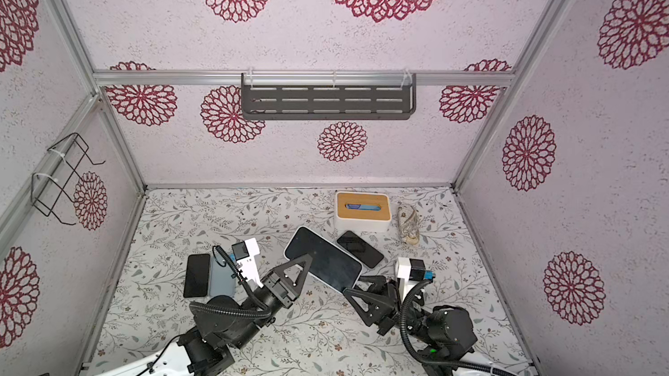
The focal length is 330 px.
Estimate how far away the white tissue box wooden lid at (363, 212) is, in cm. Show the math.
Opposite edges: (334, 212), (392, 212)
Actual span ≈ 18.8 cm
Span in the image = 392 - 334 = 58 px
Distance from the camera = focal length × actual span / span in the image = 330 × 18.8 / 58 = 107.0 cm
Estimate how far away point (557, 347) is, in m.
0.837
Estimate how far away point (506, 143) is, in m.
1.030
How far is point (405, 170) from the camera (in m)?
1.253
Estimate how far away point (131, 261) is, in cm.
103.1
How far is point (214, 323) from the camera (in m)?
0.503
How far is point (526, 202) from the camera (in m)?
0.949
